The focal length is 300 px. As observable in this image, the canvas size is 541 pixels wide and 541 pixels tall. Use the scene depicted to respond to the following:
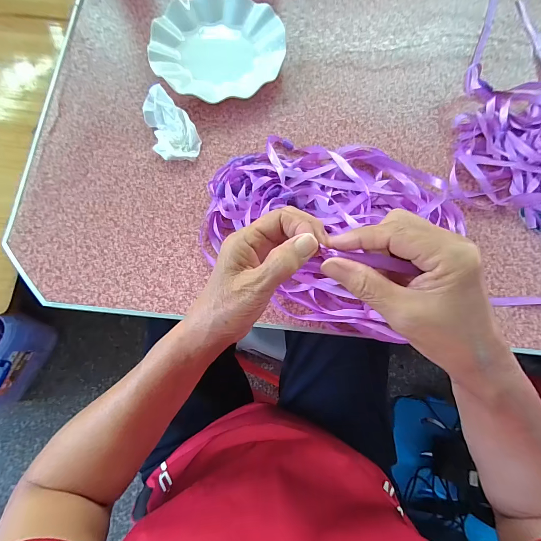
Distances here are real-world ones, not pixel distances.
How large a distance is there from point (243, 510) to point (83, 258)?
31.3 cm

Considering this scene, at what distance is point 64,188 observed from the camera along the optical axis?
369mm

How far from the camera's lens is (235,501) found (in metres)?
0.233

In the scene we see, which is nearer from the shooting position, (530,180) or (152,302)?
(152,302)

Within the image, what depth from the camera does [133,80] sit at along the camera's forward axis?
415 millimetres

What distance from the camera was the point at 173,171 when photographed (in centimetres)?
38.7

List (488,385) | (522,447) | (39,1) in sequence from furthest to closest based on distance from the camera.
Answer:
(39,1), (522,447), (488,385)

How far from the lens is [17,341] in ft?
2.846

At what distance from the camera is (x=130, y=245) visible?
359 mm

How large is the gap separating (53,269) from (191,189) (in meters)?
0.192

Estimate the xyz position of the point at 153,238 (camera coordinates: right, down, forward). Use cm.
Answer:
(-14.6, -4.0, 36.4)

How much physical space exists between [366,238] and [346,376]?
0.300 m

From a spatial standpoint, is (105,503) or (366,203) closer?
(105,503)

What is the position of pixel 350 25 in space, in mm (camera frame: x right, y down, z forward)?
(120, -373, 466)

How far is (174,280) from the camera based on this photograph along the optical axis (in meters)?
0.352

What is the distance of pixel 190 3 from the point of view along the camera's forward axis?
1.391 ft

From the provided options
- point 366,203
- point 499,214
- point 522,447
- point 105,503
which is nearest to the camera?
point 522,447

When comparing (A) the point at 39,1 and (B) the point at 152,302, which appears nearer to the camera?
(B) the point at 152,302

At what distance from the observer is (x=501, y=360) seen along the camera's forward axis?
0.647 feet

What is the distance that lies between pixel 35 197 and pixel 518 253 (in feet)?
1.998

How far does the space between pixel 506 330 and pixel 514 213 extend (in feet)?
0.514

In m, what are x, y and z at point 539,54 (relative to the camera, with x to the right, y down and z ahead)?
(0.407, -0.328, 0.476)

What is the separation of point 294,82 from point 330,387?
0.448 m
